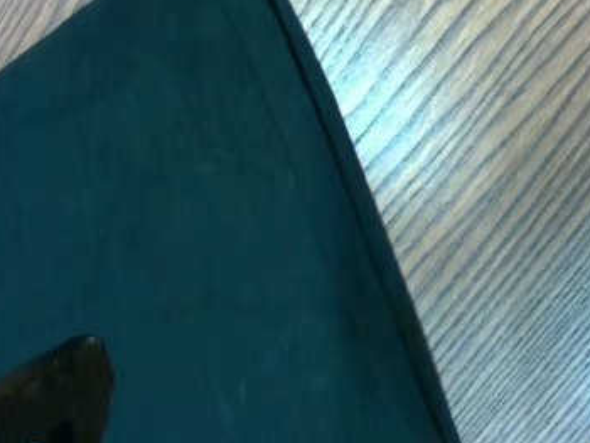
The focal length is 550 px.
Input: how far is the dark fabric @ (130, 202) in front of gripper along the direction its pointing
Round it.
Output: about 13 centimetres
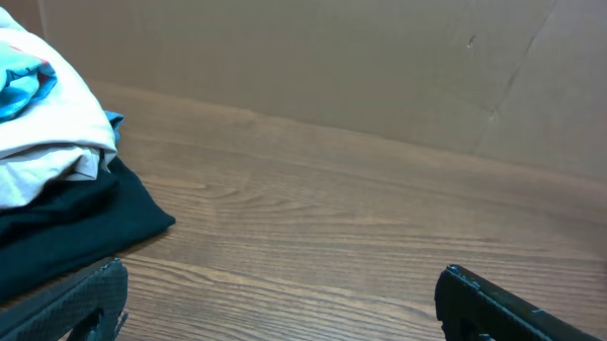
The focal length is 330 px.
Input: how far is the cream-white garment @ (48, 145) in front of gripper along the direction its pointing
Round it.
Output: about 16 centimetres
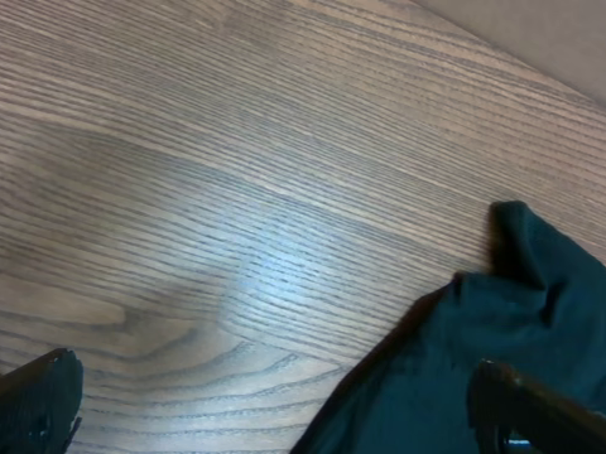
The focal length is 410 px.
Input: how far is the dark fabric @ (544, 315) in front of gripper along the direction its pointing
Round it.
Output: about 16 centimetres
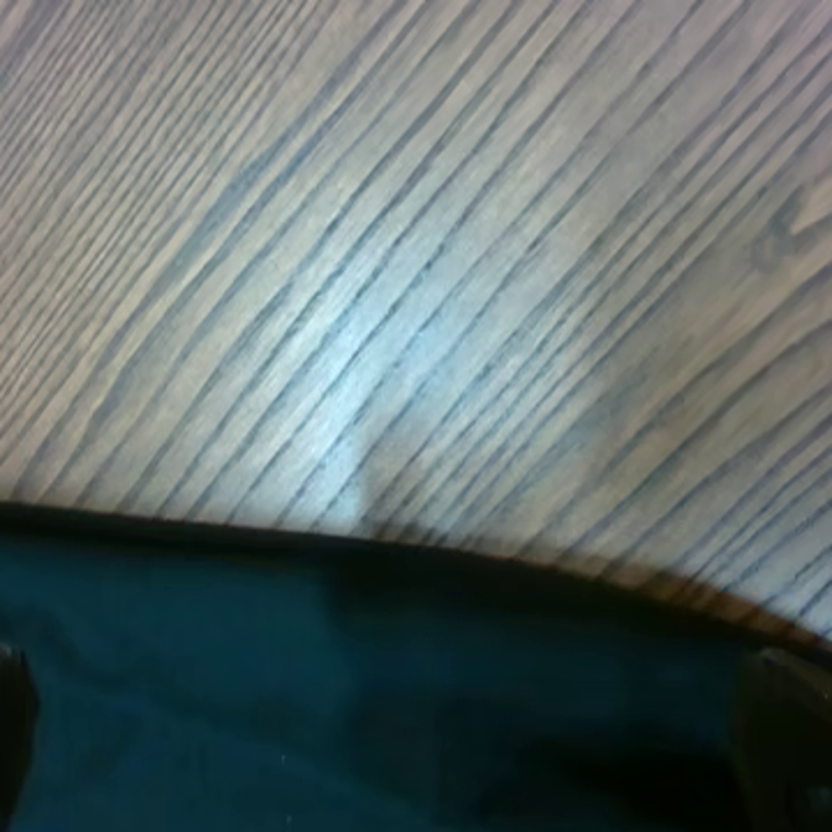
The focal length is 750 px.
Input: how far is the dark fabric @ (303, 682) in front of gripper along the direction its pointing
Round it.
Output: about 10 centimetres
